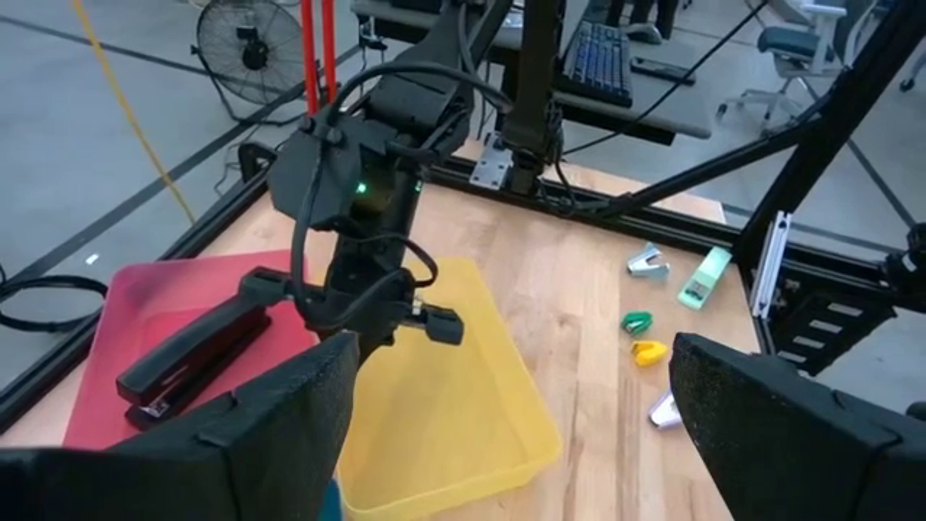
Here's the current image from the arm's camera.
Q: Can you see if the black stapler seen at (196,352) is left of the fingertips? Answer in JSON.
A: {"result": true}
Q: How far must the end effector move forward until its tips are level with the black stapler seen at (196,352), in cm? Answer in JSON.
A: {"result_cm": 27.9}
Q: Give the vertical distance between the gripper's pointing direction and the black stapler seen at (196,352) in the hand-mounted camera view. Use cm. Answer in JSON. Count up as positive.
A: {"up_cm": -16.6}
